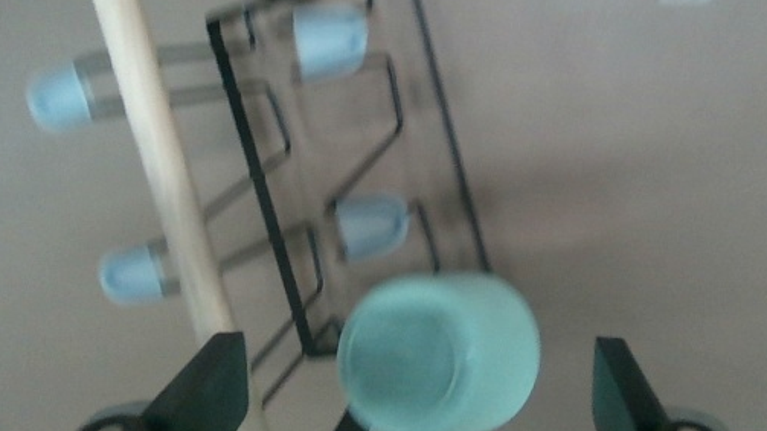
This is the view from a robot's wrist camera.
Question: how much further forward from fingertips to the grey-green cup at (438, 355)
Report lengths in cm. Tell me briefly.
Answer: 6.5 cm.

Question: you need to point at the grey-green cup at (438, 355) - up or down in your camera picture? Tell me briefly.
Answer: Down, toward the grey-green cup at (438, 355).

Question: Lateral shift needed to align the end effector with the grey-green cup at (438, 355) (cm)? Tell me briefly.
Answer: Looks like 0.1 cm right.

